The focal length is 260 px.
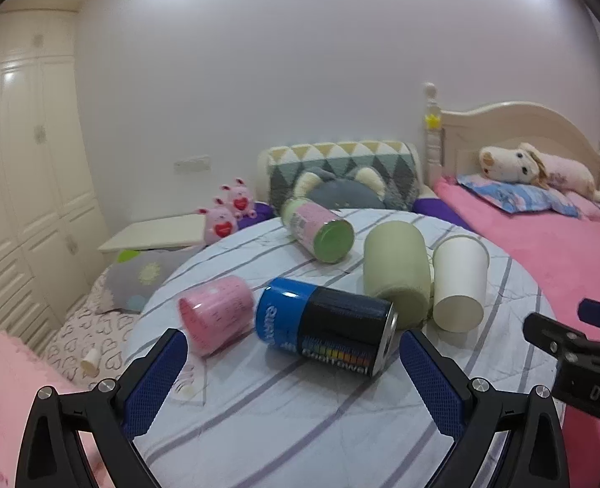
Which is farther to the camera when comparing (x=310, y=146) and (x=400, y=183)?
(x=310, y=146)

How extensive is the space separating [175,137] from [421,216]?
4.371ft

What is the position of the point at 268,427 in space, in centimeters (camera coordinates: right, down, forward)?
(-2.2, 13.3, 15.2)

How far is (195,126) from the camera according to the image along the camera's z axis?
1206 millimetres

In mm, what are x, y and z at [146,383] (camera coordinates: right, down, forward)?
(-52, 47, 67)

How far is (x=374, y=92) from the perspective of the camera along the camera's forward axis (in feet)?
3.351

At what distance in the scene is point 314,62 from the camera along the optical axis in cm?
99.0

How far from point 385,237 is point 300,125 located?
1058mm

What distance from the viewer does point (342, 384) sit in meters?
0.183

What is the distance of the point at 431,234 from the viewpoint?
389 millimetres

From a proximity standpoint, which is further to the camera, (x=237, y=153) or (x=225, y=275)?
(x=237, y=153)

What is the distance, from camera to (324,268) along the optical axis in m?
0.344

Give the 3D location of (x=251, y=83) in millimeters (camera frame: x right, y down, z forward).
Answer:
(-230, -789, 1073)

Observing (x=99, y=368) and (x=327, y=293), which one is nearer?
(x=327, y=293)

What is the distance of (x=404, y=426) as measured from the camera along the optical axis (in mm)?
139

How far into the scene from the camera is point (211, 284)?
0.236 m

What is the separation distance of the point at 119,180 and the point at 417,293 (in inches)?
72.92

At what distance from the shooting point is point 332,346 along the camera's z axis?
17.6 cm

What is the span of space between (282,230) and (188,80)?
3.902 ft

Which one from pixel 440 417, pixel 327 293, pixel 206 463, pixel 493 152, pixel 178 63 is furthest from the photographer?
pixel 178 63

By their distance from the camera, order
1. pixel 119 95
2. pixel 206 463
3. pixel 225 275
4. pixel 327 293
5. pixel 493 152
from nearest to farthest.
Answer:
pixel 206 463, pixel 327 293, pixel 225 275, pixel 493 152, pixel 119 95

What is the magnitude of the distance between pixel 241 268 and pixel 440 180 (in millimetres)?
1132

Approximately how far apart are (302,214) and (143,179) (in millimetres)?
1468
